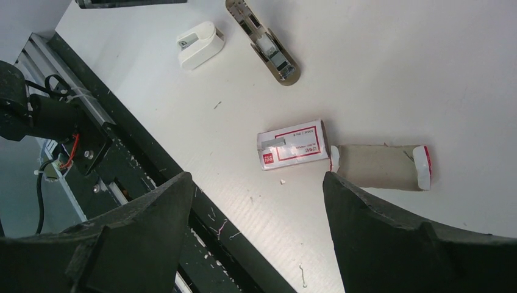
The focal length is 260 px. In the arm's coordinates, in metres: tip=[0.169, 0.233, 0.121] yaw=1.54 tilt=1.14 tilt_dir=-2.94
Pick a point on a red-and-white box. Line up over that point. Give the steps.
Red-and-white box: pixel (291, 146)
Where the gripper would land: (311, 185)
Offset right in the image ~ -0.014 m
Offset up in the image ~ 0.037 m
Image right, in the arm's axes = (cos(yaw), sin(yaw)) = (cos(1.54), sin(1.54)) = (0.031, 1.000)
Image up, in the arm's axes = (-sin(yaw), cos(yaw)) = (-1.000, 0.031)
Move = offset right * image right + offset up * image up = -0.014 * (0.031, 1.000) + 0.037 * (-1.000, 0.031) = (-0.037, -0.013) m
Goal = tip + move = (0.169, 0.233) + (-0.037, -0.013) = (0.132, 0.220) m
Length of the move = sqrt((-0.037)**2 + (-0.013)**2) = 0.039 m
Already lined up (within 0.02 m)? 0.039 >= 0.02, so no
